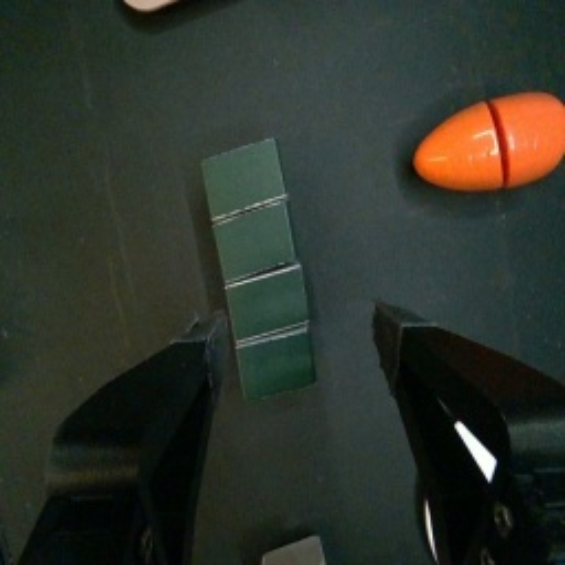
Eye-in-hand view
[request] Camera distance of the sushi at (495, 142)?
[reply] Somewhere near 176mm.
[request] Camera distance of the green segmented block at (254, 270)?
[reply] Somewhere near 165mm.
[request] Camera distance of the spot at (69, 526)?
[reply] Somewhere near 67mm.
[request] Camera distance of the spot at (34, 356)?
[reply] Somewhere near 194mm.
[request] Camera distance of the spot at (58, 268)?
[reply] Somewhere near 194mm.
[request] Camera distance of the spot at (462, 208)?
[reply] Somewhere near 204mm.
